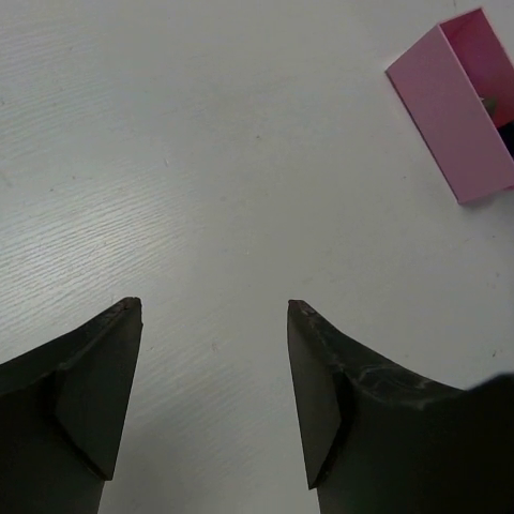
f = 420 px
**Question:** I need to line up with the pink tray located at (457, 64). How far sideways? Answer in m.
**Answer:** right: 0.214 m

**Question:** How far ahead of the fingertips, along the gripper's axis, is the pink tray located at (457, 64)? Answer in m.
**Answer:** about 0.301 m

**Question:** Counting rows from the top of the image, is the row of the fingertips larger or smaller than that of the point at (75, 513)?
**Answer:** smaller

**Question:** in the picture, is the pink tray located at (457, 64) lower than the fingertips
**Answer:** no

